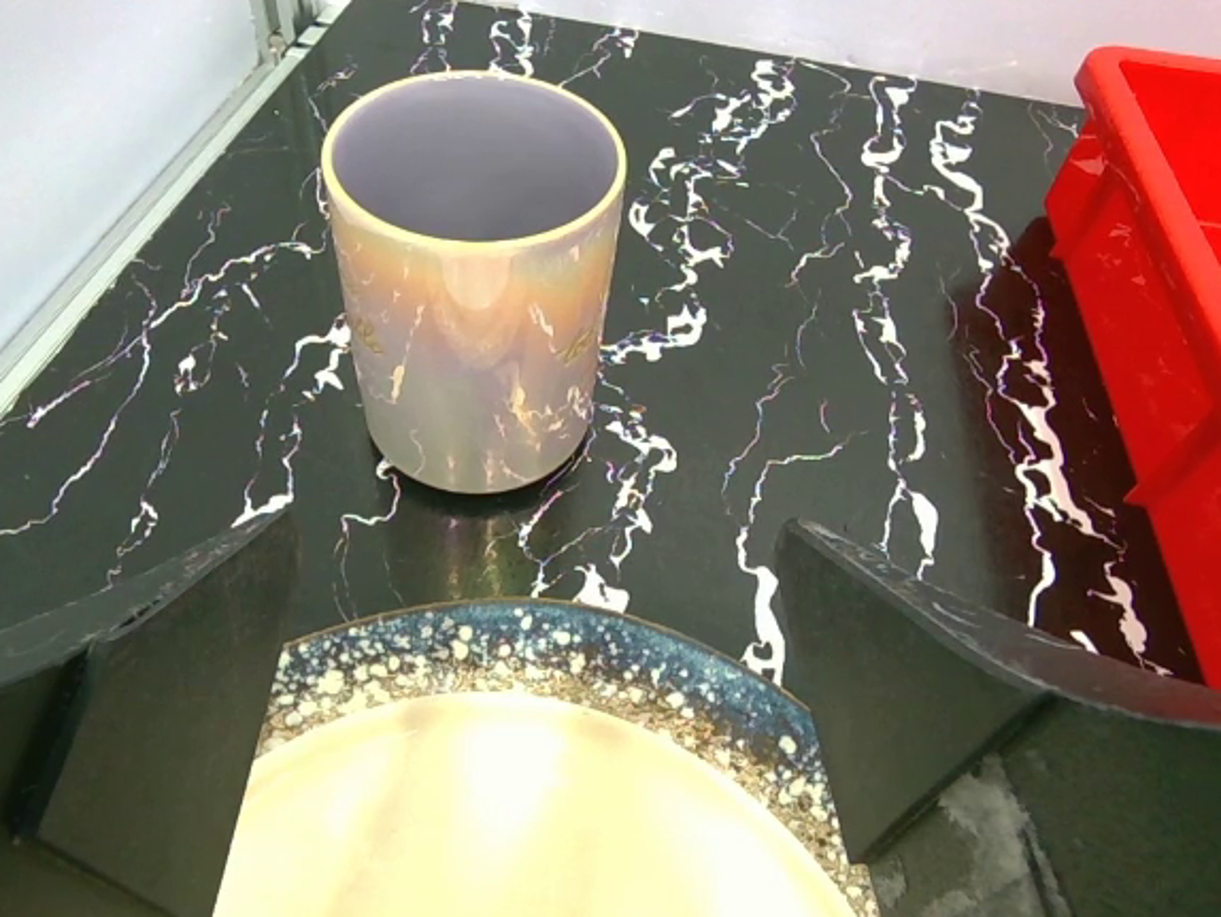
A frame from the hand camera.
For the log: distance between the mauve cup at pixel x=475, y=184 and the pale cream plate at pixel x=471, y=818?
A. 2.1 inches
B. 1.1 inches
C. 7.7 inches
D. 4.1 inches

C

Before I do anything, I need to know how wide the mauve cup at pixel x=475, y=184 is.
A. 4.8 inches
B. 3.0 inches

B

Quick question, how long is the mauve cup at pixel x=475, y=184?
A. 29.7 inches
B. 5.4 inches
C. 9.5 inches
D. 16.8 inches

B

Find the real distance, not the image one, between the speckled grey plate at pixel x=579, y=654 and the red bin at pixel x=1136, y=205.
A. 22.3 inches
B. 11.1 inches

B

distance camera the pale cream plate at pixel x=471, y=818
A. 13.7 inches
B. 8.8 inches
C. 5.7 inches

B

